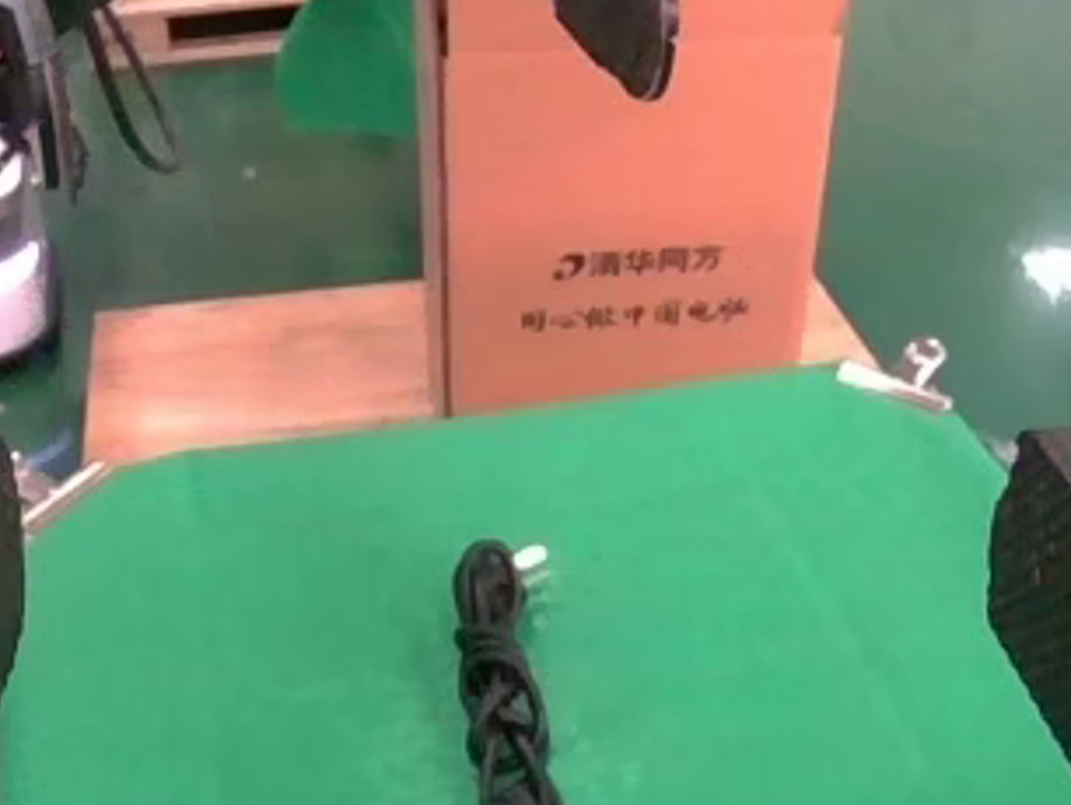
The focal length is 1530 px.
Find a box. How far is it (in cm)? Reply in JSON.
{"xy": [621, 239], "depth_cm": 152.6}
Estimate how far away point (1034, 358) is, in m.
2.06
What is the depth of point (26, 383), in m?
2.20
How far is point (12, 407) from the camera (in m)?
2.15
